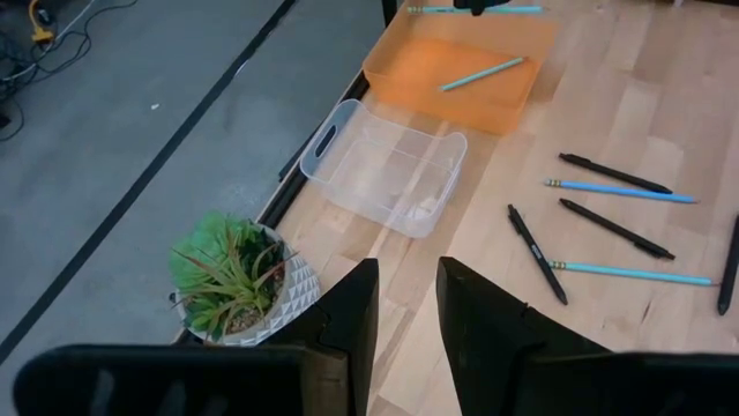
From this vantage point, how far off is point x=672, y=73? No need to be exact.
around 57 centimetres
From this vantage point, how far off is point x=579, y=210? No need to be exact.
around 49 centimetres
From this vantage point, how far off is point x=486, y=69? No need to be exact.
around 62 centimetres
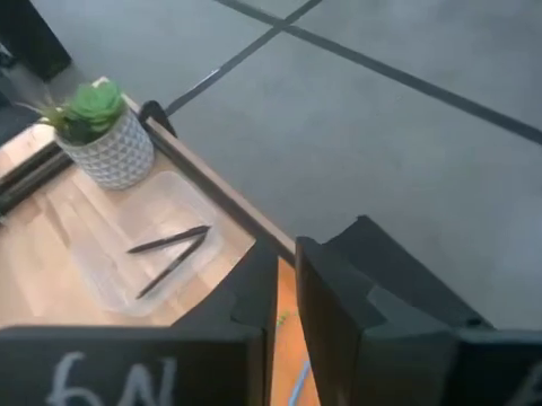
From this vantage point, how far off is point x=122, y=82? No need to be exact.
around 224 centimetres
From this vantage point, how far off is point x=42, y=149? No need to be exact.
around 74 centimetres
From this vantage point, how far off is point x=374, y=70? No need to be exact.
around 190 centimetres
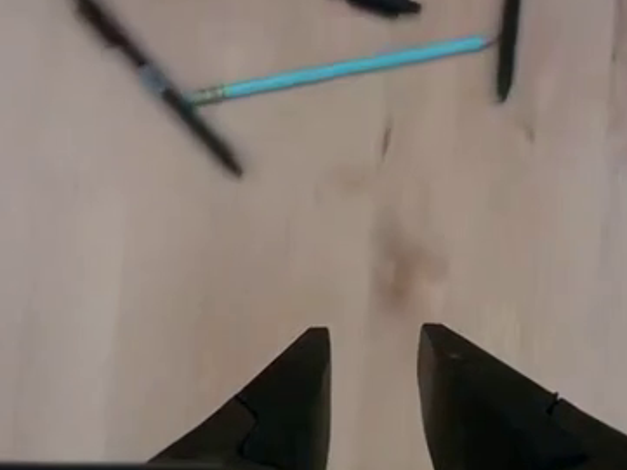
From this vantage point, how far off is point x=233, y=162? No need to be exact.
around 33 centimetres
From this vantage point, how far off is point x=278, y=150? No need to be exact.
around 33 centimetres
From this vantage point, how far off is point x=106, y=32? No need to be exact.
around 32 centimetres
